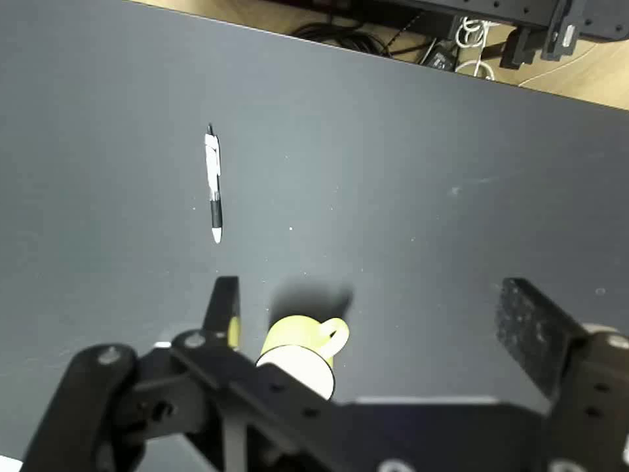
Q1. How far does the cup at (x=293, y=331) lie from the point of view of this shot?
A1. 580mm.

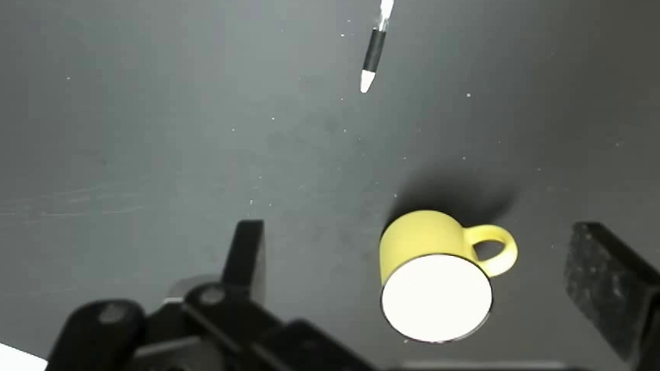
Q2. How far does the point at (x=303, y=97) lie from the point of view of this shot?
A2. 495mm.

